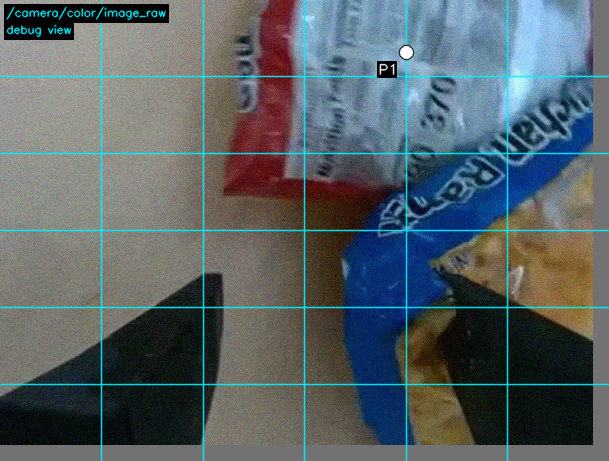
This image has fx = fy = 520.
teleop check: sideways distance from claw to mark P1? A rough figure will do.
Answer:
Right by 2cm
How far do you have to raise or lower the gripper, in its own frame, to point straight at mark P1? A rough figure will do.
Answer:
Up by 5cm
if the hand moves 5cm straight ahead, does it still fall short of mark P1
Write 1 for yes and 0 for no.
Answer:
0
